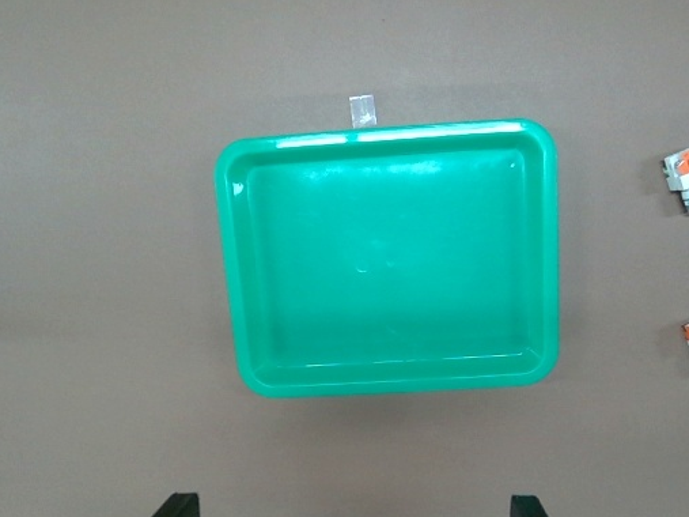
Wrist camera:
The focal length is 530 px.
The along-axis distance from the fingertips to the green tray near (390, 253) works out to 40.4 cm.
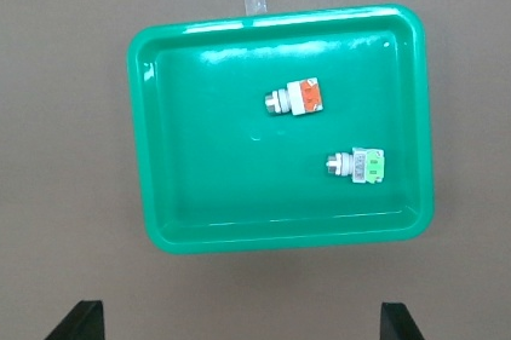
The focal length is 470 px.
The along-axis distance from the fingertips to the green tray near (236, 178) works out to 40.9 cm.
